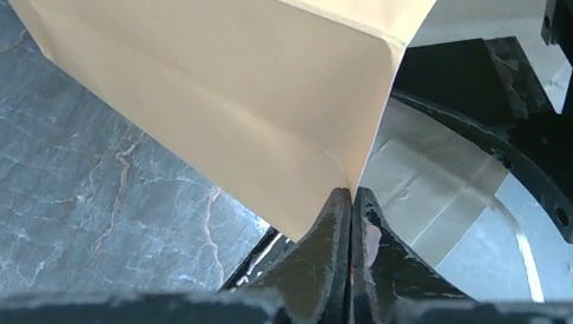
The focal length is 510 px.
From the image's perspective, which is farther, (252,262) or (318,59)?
(252,262)

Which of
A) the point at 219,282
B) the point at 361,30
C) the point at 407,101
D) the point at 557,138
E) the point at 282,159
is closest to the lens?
the point at 361,30

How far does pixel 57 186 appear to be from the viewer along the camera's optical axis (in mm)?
330

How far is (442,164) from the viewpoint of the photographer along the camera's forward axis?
0.21 meters

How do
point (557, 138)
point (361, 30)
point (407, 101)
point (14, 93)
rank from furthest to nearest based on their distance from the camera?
point (14, 93)
point (407, 101)
point (557, 138)
point (361, 30)

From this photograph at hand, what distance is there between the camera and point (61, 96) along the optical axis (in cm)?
33.2

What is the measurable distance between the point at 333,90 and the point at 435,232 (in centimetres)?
10.6

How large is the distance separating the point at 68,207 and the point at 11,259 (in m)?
0.04

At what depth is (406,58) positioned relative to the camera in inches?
8.89

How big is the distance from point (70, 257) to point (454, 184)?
240 mm

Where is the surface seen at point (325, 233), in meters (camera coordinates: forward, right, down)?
(0.105, 0.008, 0.015)

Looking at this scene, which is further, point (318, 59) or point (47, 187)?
point (47, 187)

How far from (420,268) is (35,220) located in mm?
292

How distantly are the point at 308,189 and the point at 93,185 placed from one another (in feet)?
0.72

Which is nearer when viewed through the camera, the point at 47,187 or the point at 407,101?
the point at 407,101

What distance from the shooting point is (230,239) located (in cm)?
37.6

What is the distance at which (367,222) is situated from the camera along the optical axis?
11.2 cm

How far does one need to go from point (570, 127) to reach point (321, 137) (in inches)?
4.35

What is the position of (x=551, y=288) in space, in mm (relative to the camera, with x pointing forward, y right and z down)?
(527, 288, 138)

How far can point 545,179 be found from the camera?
177 millimetres

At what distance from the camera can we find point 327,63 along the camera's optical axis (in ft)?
0.39

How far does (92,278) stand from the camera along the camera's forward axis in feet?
1.10

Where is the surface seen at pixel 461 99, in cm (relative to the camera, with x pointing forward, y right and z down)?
(20.6, 7.4, -2.6)
